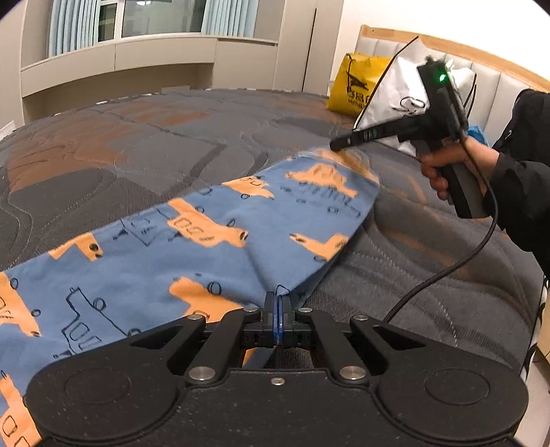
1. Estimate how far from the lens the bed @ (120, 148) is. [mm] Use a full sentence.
The bed @ (120, 148) lies at roughly 403 mm from the camera.
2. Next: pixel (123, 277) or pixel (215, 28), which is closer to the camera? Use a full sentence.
Looking at pixel (123, 277) and pixel (215, 28), the camera sits closer to pixel (123, 277).
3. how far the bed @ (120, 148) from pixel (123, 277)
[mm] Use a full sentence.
The bed @ (120, 148) and pixel (123, 277) are 362 mm apart.
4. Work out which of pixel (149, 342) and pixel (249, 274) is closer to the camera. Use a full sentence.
Depth-wise, of pixel (149, 342) and pixel (249, 274), the nearer is pixel (149, 342).
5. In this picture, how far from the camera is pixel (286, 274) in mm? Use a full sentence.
Along the camera's viewing axis, pixel (286, 274) is 187 mm out.
